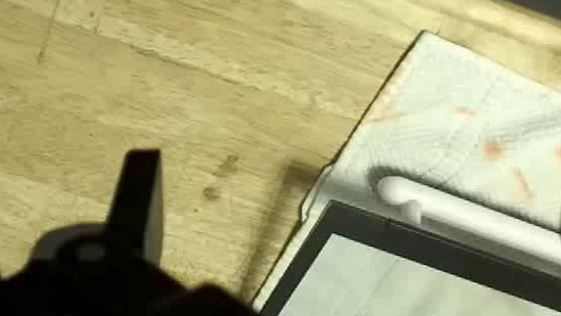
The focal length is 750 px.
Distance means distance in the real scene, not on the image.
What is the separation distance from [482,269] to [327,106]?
0.146 meters

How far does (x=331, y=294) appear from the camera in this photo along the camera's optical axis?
1.929 ft

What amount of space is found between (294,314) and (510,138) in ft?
0.691

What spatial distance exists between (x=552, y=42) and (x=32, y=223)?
38.7cm

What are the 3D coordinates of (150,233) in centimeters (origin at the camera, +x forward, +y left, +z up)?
(13.1, 2.3, -1.3)

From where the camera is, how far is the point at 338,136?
526 mm

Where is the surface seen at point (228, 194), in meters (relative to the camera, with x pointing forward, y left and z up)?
(0.548, 0.039, -0.026)

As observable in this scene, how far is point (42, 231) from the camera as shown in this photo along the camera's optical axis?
560 millimetres

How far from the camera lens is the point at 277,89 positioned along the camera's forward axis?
1.661 feet

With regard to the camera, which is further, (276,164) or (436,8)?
(276,164)

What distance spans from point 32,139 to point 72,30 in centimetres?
9.1

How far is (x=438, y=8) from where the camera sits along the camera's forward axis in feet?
1.577

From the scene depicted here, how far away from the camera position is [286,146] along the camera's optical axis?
20.84 inches

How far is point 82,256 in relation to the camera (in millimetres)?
113

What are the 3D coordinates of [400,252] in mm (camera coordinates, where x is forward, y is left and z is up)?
(503, -77, -60)

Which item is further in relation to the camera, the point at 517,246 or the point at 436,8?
the point at 517,246

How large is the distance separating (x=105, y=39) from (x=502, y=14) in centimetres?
25.7

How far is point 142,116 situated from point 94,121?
34mm

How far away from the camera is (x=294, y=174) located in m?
0.541

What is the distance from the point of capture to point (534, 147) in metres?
0.530
